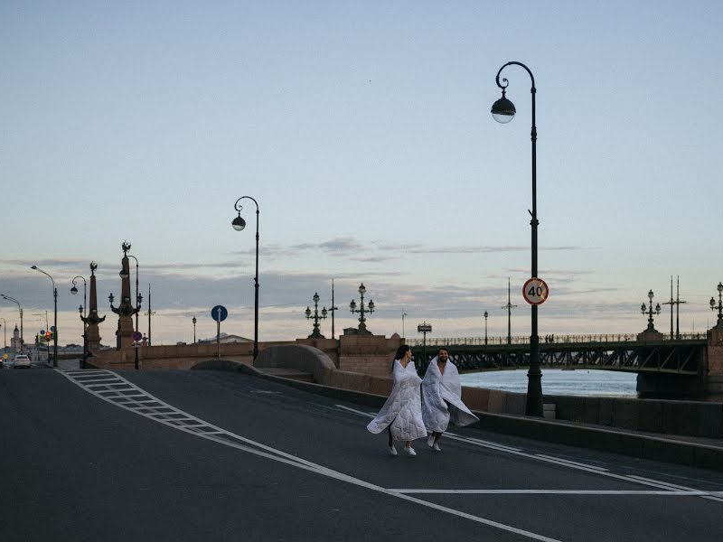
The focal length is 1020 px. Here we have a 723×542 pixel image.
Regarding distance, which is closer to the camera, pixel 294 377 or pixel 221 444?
pixel 221 444

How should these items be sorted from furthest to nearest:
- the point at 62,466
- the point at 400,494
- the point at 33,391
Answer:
1. the point at 33,391
2. the point at 62,466
3. the point at 400,494

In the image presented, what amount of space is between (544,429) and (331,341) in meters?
55.3

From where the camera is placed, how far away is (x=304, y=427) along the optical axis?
1980cm

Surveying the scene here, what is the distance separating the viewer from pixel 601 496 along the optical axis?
38.1 ft

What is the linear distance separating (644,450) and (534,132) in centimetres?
839

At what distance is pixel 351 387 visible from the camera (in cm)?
3187

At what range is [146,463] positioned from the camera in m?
13.8

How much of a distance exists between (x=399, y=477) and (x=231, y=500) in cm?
291

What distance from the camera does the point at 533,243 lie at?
847 inches

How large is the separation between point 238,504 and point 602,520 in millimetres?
3647

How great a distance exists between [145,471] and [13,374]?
26.1 meters

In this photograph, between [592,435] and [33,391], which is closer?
[592,435]

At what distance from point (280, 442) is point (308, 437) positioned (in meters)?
1.00

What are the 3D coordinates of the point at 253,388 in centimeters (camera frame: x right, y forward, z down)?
(-333, 3138, 363)

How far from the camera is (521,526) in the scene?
30.8 feet

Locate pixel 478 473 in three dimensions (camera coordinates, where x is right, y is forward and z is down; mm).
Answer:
(1553, 13483, 2693)

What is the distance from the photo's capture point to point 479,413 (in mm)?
21035

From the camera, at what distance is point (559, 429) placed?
1809cm

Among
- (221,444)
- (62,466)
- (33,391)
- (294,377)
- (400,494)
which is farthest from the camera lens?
(294,377)

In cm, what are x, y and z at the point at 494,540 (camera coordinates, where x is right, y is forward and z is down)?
(113, 864, 229)

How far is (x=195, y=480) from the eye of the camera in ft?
40.1

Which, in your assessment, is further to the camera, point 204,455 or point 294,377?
point 294,377
